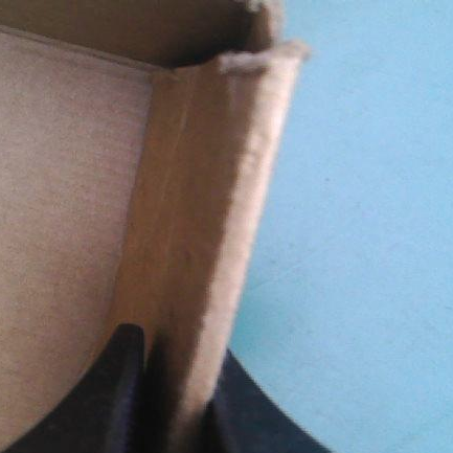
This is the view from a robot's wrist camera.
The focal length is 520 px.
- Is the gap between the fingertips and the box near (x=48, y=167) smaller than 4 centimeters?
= Nope.
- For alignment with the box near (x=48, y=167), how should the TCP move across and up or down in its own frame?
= Left: 3.7 centimeters; up: 3.2 centimeters.
